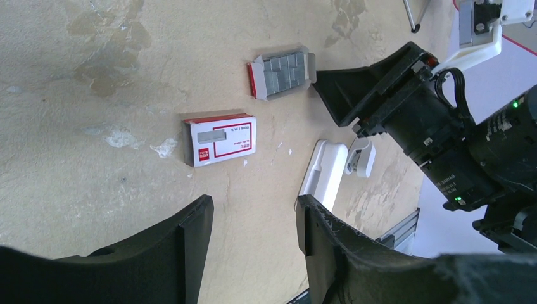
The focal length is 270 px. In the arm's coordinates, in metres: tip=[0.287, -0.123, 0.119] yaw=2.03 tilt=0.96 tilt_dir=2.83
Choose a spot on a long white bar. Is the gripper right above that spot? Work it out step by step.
Long white bar: pixel (322, 176)
Spot straight below the gripper: (167, 165)
Error right in the image ~ 0.189 m
Error up in the image ~ -0.041 m
Image right, in the arm's axes = (cos(yaw), sin(yaw)) = (cos(2.03), sin(2.03)) = (-0.443, 0.896)
Image up, in the arm's axes = (-sin(yaw), cos(yaw)) = (-0.896, -0.443)
Move = error right * image right + error up * image up = 0.189 * (-0.443, 0.896) + (-0.041) * (-0.896, -0.443) = (-0.047, 0.188) m
New position = tip + move = (0.287, -0.123) + (-0.047, 0.188) = (0.240, 0.065) m
Length of the move = sqrt((-0.047)**2 + 0.188**2) = 0.194 m
Lined up (within 0.02 m)? 0.194 >= 0.02, so no
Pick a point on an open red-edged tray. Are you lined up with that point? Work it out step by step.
Open red-edged tray: pixel (283, 66)
Spot straight below the gripper: (167, 165)
Error right in the image ~ 0.125 m
Error up in the image ~ 0.088 m
Image right, in the arm's axes = (cos(yaw), sin(yaw)) = (cos(2.03), sin(2.03)) = (-0.443, 0.896)
Image up, in the arm's axes = (-sin(yaw), cos(yaw)) = (-0.896, -0.443)
Move = error right * image right + error up * image up = 0.125 * (-0.443, 0.896) + 0.088 * (-0.896, -0.443) = (-0.134, 0.073) m
New position = tip + move = (0.287, -0.123) + (-0.134, 0.073) = (0.153, -0.050) m
Length of the move = sqrt((-0.134)**2 + 0.073**2) = 0.153 m
Lined up (within 0.02 m)? 0.153 >= 0.02, so no
